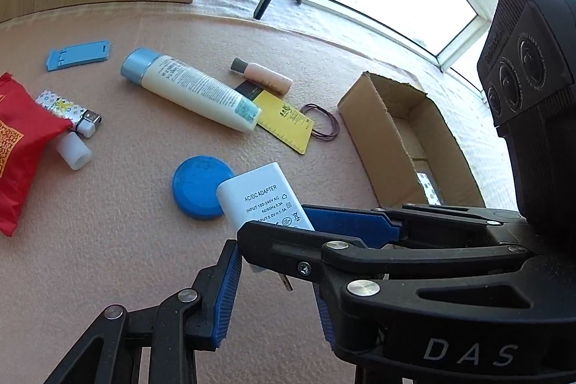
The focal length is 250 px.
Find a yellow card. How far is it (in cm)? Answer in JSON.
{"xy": [284, 122], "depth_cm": 26.0}
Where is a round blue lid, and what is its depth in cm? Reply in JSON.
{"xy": [197, 177], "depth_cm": 18.1}
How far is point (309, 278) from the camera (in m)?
0.080
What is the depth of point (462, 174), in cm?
30.4
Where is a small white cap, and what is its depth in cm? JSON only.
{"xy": [69, 146], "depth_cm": 14.7}
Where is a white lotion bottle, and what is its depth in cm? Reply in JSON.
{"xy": [163, 75], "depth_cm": 19.4}
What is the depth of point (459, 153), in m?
0.307
